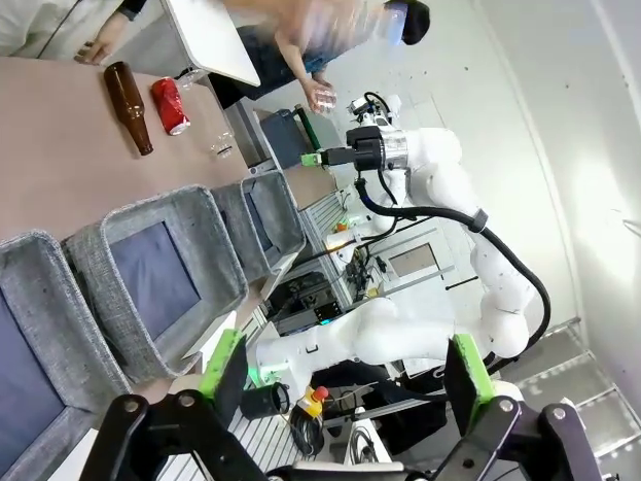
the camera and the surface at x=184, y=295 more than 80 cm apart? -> nope
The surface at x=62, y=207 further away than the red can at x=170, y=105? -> nope
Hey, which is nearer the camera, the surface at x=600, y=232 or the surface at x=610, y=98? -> The surface at x=610, y=98, by the look of it.
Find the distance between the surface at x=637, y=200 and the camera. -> Maybe 186 cm.
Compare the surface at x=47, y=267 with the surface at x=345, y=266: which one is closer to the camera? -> That's the surface at x=47, y=267.
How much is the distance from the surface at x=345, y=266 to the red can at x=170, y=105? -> 154 cm or so.
